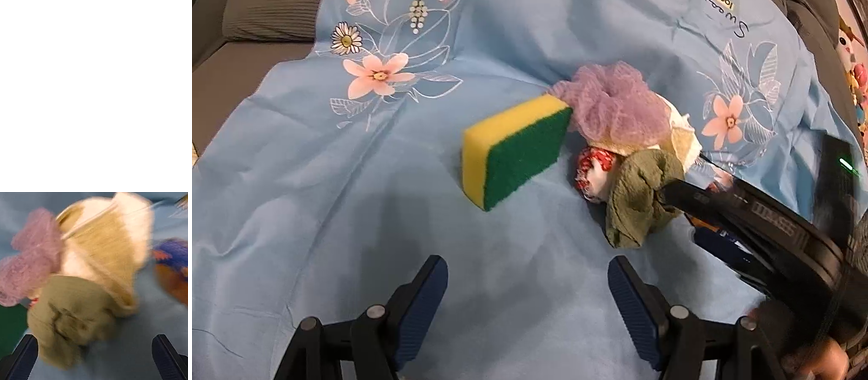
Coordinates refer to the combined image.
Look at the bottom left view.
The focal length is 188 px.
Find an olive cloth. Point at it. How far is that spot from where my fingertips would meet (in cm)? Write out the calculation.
Where the fingertips would meet: pixel (96, 338), depth ≈ 12.9 cm
Olive cloth: pixel (72, 319), depth ≈ 15.8 cm
Ahead = object depth − fingertip depth = 15.8 − 12.9 = 2.9 cm
Right of the fingertips ≈ -2.1 cm
Down from the fingertips ≈ -0.9 cm
Total distance = √(ahead² + right² + down²) = √(2.9² + (-2.1)² + (-0.9)²) = 3.7 cm
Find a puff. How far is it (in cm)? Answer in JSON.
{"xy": [29, 259], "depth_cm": 17.4}
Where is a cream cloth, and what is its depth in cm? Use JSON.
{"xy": [109, 243], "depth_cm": 17.5}
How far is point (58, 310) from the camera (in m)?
0.156
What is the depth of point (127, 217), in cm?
17.5
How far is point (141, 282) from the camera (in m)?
0.192
